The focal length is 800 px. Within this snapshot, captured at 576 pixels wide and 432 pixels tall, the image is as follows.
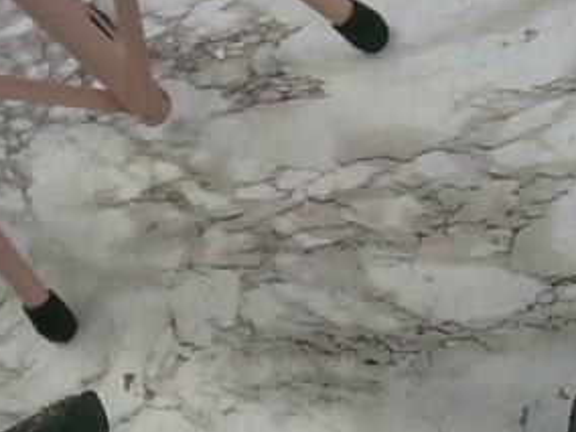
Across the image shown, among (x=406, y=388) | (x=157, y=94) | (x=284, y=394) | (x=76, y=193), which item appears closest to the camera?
(x=406, y=388)

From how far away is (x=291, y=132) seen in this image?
1.342 ft

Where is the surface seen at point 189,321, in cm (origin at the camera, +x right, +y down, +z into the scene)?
(-4.6, 5.1, 38.1)

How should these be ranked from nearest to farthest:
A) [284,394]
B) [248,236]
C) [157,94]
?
[284,394] → [248,236] → [157,94]

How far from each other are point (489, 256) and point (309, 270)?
0.084m

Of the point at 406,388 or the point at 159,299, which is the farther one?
the point at 159,299

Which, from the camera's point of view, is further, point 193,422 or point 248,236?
point 248,236

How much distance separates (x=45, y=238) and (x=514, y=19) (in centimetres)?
28.4

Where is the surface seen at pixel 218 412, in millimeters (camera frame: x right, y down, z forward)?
(-30, 86, 345)

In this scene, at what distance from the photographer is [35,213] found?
48.9 centimetres

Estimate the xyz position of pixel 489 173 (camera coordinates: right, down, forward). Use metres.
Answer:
(0.085, -0.018, 0.333)

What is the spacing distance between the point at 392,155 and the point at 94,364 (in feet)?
0.589

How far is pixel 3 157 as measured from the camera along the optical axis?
0.541m

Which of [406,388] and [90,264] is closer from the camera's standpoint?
[406,388]

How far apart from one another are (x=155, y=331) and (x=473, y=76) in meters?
0.193

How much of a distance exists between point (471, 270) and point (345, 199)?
7.7cm

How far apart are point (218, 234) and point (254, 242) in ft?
0.083

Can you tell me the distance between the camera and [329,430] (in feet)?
1.020

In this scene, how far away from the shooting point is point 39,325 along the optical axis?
1.342 ft

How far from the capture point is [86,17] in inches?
15.72

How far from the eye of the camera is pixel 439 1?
1.314 feet

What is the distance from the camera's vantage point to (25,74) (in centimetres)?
57.9

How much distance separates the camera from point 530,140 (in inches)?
13.01
